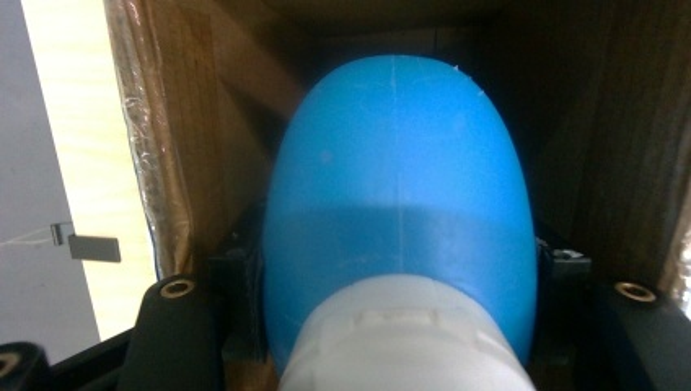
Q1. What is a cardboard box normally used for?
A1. It is normally used for storing or carrying things.

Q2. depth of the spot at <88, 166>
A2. 11 inches

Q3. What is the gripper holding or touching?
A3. It appears to be gripping a blue plastic bottle with a white cap.

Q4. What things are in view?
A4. A blue bottle with a white top, a brown box with clear tape on its edge, black gripper fingers, and a pale surface beside a grey area are in view.

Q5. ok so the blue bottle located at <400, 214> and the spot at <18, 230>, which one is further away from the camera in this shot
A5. the spot at <18, 230>

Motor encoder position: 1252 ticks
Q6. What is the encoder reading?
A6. 1252 ticks

